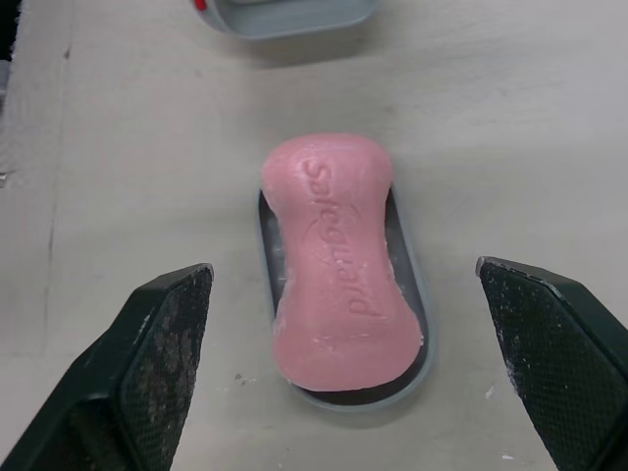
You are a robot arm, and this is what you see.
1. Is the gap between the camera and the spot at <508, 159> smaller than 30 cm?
yes
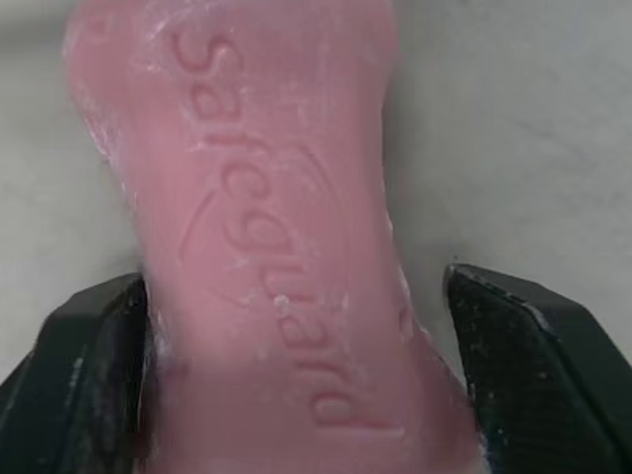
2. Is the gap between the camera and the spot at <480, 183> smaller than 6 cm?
no
